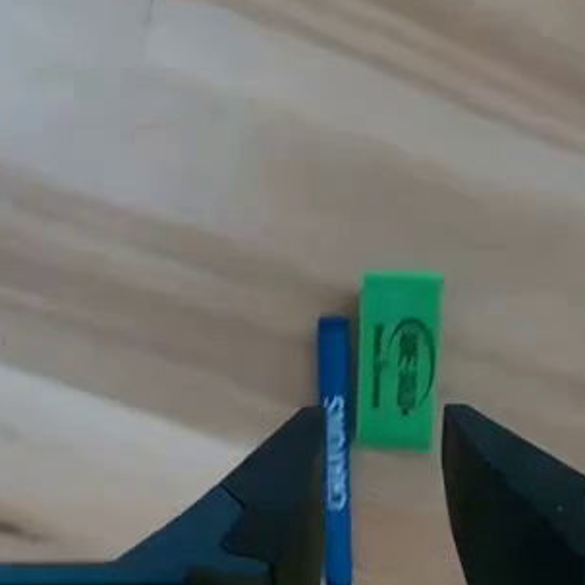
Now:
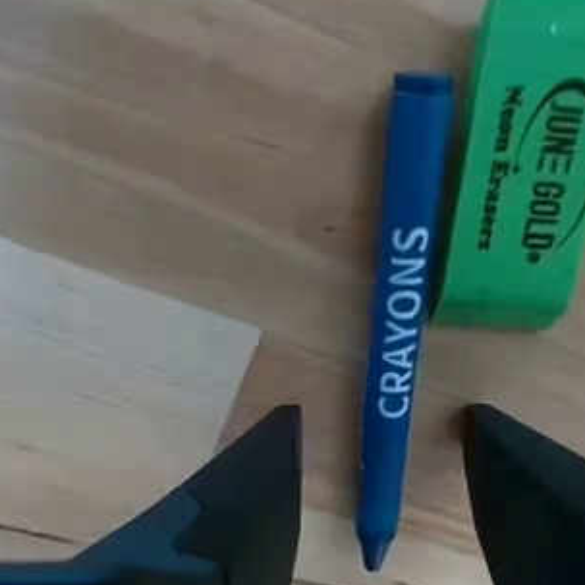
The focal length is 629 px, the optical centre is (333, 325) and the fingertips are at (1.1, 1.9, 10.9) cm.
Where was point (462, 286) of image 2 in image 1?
[367, 428]
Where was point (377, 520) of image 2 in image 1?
[338, 576]
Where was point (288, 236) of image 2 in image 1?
[269, 400]
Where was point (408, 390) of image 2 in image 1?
[345, 489]
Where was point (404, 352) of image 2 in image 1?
[339, 466]
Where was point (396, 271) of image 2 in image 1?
[330, 419]
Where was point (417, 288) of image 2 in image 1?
[341, 429]
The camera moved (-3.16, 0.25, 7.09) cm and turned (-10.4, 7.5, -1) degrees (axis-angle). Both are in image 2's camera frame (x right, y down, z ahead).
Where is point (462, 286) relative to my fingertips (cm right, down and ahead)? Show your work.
Match in image 1: (367, 428)
Lens distortion: small
Without the rotation = (367, 428) rotated by (10.4, -7.5, 1) degrees = (284, 313)
Disparity in x = 284 - 462 = -178 px
Pixels from centre = 284 - 333 = -49 px
Depth = (focal length · move right - pixels from centre · move ahead) / disparity = (629 · (-3.16) - (-49) · 7.09) / (-178) = (-1987.64 - (-347.41)) / (-178) = -1640.23 / (-178) = 9.2 cm
Right of the camera = (x - centre x) · depth / focal length = (462 - 333) · 9.2 / 629 = 1.9 cm
Down from the camera = (y - centre y) · depth / focal length = (286 - 325) · 9.2 / 629 = -0.6 cm
From the fingertips = (right, down, depth) - fingertips = (1.9, -0.6, 9.2) - (1.1, 1.9, 10.9) = (0.8, -2.5, -1.7) cm
Between the fingers? no
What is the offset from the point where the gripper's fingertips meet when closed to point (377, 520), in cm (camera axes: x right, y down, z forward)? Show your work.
Match in image 1: (338, 576)
Lens distortion: small
Without the rotation = (338, 576) rotated by (10.4, -7.5, 1) degrees = (254, 452)
Disparity in x = 254 - 377 = -123 px
Pixels from centre = 254 - 333 = -79 px
Depth = (focal length · move right - pixels from centre · move ahead) / disparity = (629 · (-3.16) - (-79) · 7.09) / (-123) = (-1987.64 - (-560.11)) / (-123) = -1427.53 / (-123) = 11.6 cm
Right of the camera = (x - centre x) · depth / focal length = (377 - 333) · 11.6 / 629 = 0.8 cm
Down from the camera = (y - centre y) · depth / focal length = (520 - 325) · 11.6 / 629 = 3.6 cm
From the fingertips = (right, down, depth) - fingertips = (0.8, 3.6, 11.6) - (1.1, 1.9, 10.9) = (-0.3, 1.7, 0.7) cm
Between the fingers? no
